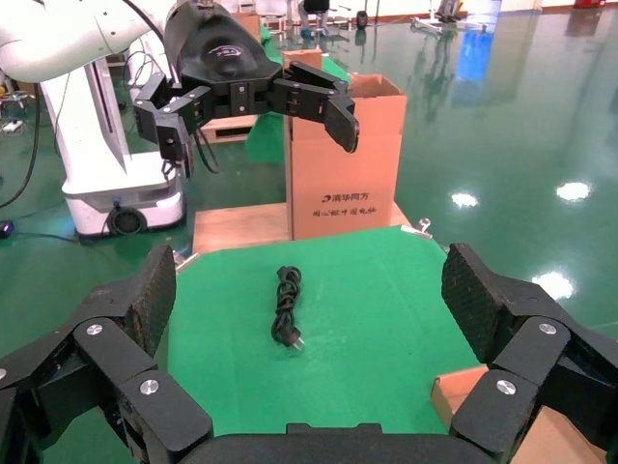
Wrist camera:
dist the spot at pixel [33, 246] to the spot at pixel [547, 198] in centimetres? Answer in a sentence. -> The segment joining the spot at pixel [33, 246] and the spot at pixel [547, 198] has a length of 273 cm.
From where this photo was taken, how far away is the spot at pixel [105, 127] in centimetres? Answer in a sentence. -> The spot at pixel [105, 127] lies at roughly 193 cm from the camera.
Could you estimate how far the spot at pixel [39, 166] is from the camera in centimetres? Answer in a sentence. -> The camera depth at the spot at pixel [39, 166] is 286 cm.
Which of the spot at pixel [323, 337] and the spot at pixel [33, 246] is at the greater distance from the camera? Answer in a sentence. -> Of the spot at pixel [323, 337] and the spot at pixel [33, 246], the one with the larger depth is the spot at pixel [33, 246].
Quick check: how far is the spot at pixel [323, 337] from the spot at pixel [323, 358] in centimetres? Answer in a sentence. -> A straight line from the spot at pixel [323, 337] to the spot at pixel [323, 358] would be 4 cm long.
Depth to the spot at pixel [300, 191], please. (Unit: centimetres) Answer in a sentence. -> From where the picture was taken, the spot at pixel [300, 191] is about 156 cm away.
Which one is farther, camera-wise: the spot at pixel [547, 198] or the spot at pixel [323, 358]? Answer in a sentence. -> Of the spot at pixel [547, 198] and the spot at pixel [323, 358], the one sitting further away is the spot at pixel [547, 198].
